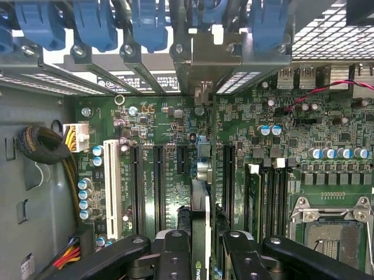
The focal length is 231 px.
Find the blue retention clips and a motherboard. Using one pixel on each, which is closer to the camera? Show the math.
Blue retention clips: pixel (94, 24), depth: about 7.8 cm
Motherboard: pixel (158, 122), depth: about 20.3 cm
Compare the depths: 7.8 < 20.3
Closer: blue retention clips
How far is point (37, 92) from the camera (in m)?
0.16
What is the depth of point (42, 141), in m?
0.15
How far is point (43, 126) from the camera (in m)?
0.16
